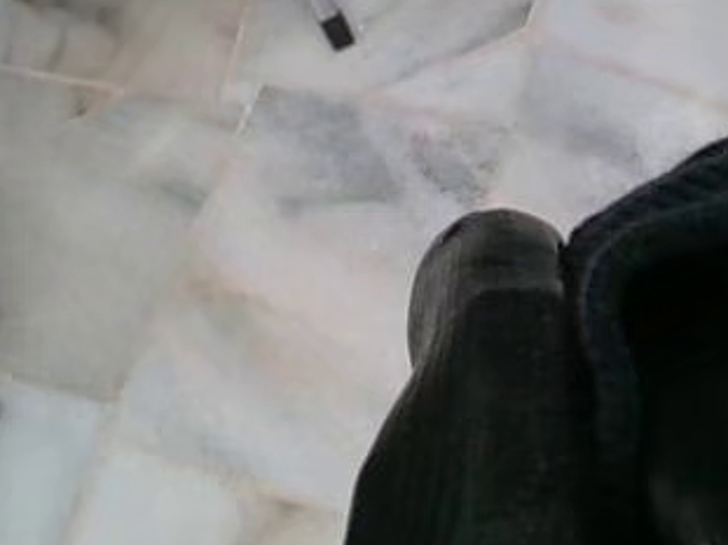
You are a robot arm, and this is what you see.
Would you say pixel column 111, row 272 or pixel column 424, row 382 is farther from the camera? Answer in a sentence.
Pixel column 111, row 272 is deeper.

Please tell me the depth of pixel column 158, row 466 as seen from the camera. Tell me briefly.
Depth: 85.9 centimeters.

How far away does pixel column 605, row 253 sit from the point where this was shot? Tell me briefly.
Estimated at 6.4 centimeters.

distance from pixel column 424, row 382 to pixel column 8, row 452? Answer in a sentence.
That's roughly 92.3 centimeters.

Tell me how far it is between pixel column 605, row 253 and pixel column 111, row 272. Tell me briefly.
Estimated: 91.0 centimeters.

